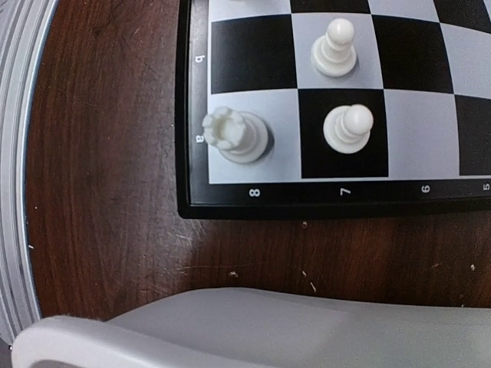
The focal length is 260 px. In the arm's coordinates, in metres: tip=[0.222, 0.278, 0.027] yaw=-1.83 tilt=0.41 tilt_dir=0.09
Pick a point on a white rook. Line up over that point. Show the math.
White rook: pixel (234, 136)
Going straight down, the gripper lands at: (259, 301)
Error right in the image ≈ 0.000 m
Error up in the image ≈ 0.067 m
Image right, in the arm's axes = (cos(yaw), sin(yaw)) = (cos(-1.83), sin(-1.83)) = (-0.256, -0.967)
Image up, in the arm's axes = (-sin(yaw), cos(yaw)) = (0.967, -0.256)
Move = error right * image right + error up * image up = 0.000 * (-0.256, -0.967) + 0.067 * (0.967, -0.256) = (0.065, -0.017) m
Goal = tip + move = (0.222, 0.278) + (0.065, -0.017) = (0.287, 0.261) m
Length of the move = sqrt(0.065^2 + (-0.017)^2) = 0.067 m
Lined up to begin with (within 0.02 m)? 0.067 >= 0.02, so no
